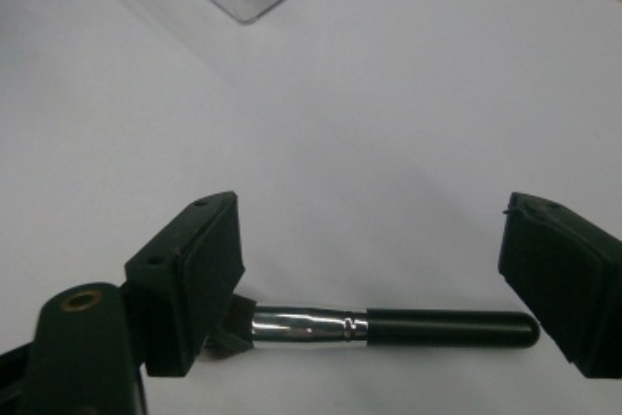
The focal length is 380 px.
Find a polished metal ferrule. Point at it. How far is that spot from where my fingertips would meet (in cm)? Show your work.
Where the fingertips would meet: pixel (371, 229), depth ~ 11.2 cm
Polished metal ferrule: pixel (304, 327), depth ~ 16.6 cm
Ahead = object depth - fingertip depth = 16.6 - 11.2 = 5.4 cm
Right of the fingertips ~ -2.5 cm
Down from the fingertips ~ 4.7 cm
Total distance = sqrt(ahead**2 + right**2 + down**2) = sqrt(5.4**2 + (-2.5)**2 + 4.7**2) = 7.6 cm
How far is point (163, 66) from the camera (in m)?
0.242
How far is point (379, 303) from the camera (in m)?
0.186
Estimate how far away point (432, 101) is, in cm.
23.4
